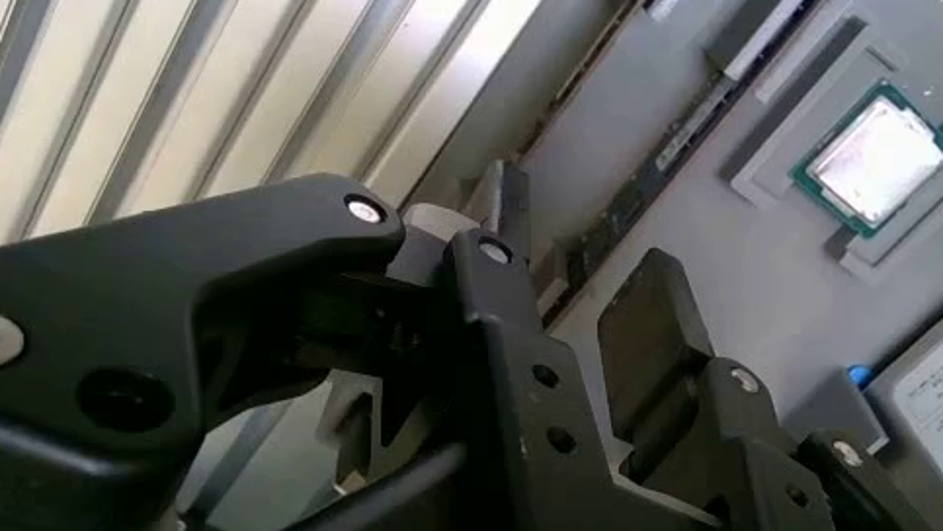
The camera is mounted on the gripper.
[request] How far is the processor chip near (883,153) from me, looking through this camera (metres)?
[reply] Roughly 0.225 m.
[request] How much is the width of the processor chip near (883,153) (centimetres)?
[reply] Roughly 3.5 cm.
